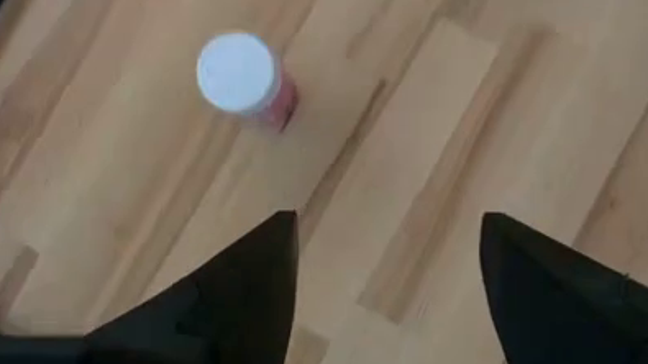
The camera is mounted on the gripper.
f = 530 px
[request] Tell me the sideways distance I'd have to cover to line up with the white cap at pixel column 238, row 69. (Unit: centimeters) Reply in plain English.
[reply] The side offset from the fingertips to the white cap at pixel column 238, row 69 works out to 6.4 centimeters to the left.
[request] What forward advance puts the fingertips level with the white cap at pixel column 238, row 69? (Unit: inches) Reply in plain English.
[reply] Depth-wise, along the approach, the white cap at pixel column 238, row 69 lies in front of the fingers by 6.1 inches.
